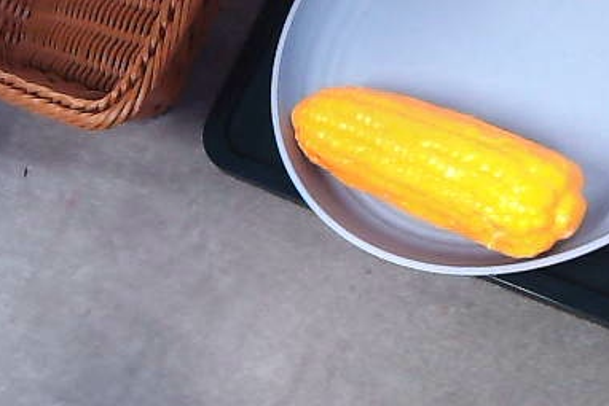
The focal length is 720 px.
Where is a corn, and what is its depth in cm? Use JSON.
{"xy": [447, 167], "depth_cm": 28.3}
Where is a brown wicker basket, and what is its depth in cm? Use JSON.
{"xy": [75, 21], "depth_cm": 44.3}
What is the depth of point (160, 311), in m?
0.38
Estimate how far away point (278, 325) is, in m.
0.35
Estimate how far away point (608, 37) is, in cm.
30.9
